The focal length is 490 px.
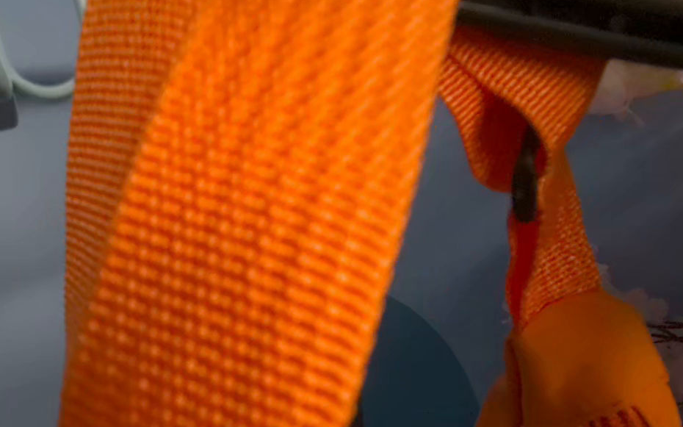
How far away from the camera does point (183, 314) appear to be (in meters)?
0.048

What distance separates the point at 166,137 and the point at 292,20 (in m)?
0.017

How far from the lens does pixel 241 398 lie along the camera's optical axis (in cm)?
4.5

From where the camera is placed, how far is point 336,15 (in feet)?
0.187

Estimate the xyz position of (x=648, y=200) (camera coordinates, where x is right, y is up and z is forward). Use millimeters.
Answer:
(287, 2, 617)

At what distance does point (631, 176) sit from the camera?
0.621 metres

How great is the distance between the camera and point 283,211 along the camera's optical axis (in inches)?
1.97

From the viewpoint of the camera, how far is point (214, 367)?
0.046 metres

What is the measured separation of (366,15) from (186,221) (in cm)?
2.7

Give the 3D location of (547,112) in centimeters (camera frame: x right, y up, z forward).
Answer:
(3.6, 1.6, 11.5)

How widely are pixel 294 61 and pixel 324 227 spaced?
17mm

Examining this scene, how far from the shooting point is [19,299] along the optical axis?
387 millimetres

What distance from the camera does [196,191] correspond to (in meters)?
0.051

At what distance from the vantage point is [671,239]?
0.608 metres

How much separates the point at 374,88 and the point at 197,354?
0.100 feet

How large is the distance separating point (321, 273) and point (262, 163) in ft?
0.040

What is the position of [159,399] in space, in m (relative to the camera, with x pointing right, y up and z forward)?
(-0.018, -0.018, 0.046)
